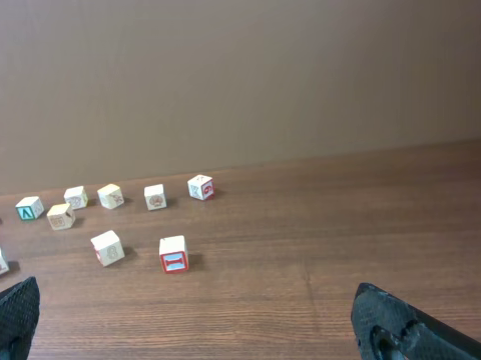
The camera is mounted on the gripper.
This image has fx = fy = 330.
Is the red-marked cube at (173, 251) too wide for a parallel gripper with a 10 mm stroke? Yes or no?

yes

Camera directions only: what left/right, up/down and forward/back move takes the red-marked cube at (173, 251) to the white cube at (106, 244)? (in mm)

87 mm to the left, 1 mm up, 35 mm forward

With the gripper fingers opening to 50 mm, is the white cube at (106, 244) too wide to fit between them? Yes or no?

no

